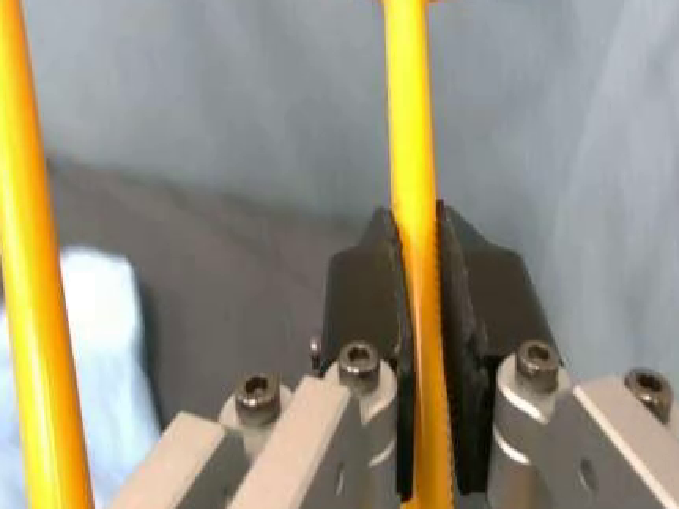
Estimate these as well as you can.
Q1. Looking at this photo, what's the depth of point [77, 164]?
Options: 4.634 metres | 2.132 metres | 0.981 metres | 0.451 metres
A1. 0.451 metres

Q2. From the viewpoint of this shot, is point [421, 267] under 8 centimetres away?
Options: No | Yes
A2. No

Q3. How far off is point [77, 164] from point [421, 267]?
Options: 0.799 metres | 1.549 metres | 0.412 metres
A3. 0.412 metres

